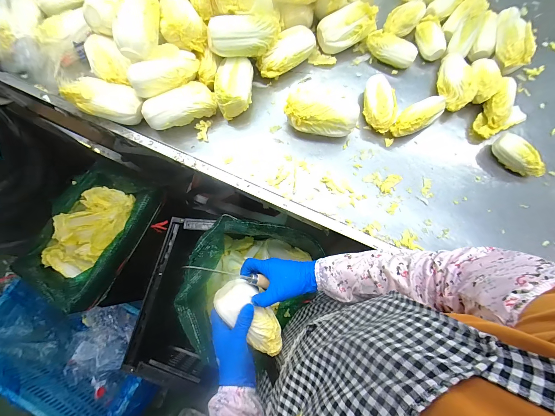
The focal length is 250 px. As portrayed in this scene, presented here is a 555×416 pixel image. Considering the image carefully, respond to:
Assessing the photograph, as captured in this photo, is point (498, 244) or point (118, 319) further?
point (118, 319)

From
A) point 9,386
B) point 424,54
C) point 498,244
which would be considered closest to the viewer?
point 498,244

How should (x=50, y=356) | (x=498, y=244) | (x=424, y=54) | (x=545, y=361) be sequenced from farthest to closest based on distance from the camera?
(x=50, y=356), (x=424, y=54), (x=498, y=244), (x=545, y=361)

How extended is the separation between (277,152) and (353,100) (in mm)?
207

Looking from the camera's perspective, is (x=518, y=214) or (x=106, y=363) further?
(x=106, y=363)

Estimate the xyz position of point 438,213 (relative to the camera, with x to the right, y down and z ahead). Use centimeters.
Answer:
(32.6, 1.0, 51.2)

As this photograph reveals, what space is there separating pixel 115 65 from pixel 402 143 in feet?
2.048

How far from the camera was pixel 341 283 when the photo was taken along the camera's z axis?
39.4 cm

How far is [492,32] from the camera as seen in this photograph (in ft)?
1.796

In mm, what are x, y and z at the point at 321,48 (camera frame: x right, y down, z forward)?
(104, -378, 599)

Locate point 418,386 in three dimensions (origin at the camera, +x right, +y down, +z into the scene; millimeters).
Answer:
(95, 120, 170)

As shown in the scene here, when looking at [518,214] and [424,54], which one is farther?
[424,54]

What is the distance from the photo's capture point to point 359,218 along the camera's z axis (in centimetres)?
50.3

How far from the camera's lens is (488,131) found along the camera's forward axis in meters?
0.538

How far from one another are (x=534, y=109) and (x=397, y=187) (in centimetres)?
38.4

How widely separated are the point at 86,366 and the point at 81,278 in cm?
61.5

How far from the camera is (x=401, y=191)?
0.523 m

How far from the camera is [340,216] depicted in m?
0.501

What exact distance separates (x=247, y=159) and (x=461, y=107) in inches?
18.30

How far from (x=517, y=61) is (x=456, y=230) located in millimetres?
376

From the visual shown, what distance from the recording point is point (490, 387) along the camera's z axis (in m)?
0.153

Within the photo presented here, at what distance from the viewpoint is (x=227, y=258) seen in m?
0.812

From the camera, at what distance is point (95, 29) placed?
1.759 ft
